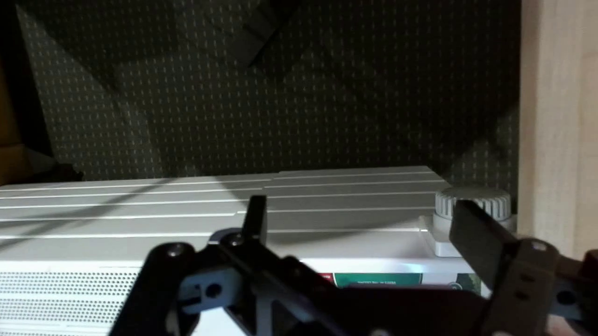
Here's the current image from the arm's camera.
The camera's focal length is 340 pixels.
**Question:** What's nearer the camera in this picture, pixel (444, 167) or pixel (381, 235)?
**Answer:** Pixel (381, 235)

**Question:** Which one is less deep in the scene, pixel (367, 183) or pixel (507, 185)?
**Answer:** Pixel (367, 183)

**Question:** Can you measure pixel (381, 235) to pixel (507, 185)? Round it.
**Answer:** About 26in

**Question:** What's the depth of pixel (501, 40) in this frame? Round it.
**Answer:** About 31in

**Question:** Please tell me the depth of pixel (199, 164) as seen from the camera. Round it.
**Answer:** About 39in

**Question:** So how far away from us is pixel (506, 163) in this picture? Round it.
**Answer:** About 33in

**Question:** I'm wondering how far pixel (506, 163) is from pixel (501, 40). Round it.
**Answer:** About 12in

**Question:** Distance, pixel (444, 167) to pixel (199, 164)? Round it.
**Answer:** About 26in

